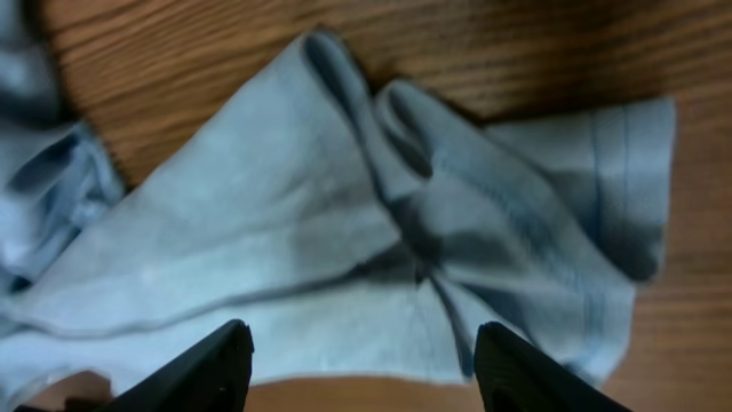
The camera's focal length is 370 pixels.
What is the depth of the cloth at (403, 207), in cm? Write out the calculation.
Actual span ≈ 18.3 cm
Edges: (109, 212), (667, 203)
Apparent span = √((667 − 109)² + (212 − 203)²) = 558 px
Depth = focal length × actual span ÷ apparent span = 370 × 18.3 ÷ 558 = 12.1 cm
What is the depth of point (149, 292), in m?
0.14
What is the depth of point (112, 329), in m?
0.16
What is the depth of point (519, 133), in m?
0.10
